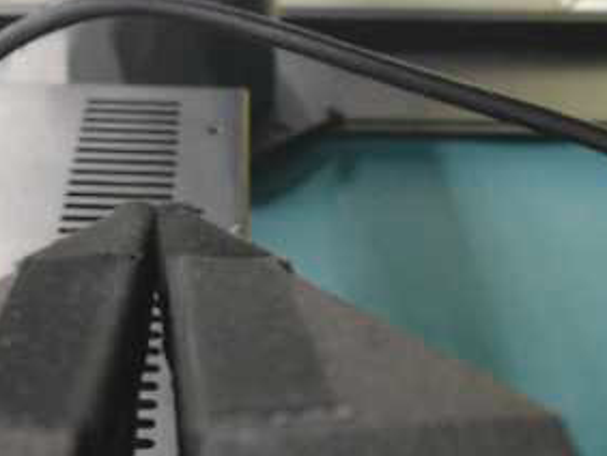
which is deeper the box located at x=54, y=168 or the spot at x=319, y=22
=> spot at x=319, y=22
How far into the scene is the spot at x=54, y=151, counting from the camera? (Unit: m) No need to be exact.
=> 0.39
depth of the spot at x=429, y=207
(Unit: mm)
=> 710
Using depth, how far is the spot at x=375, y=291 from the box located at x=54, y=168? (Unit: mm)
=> 284
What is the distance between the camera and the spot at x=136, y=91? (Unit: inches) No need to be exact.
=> 17
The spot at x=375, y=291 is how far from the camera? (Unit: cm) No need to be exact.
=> 64
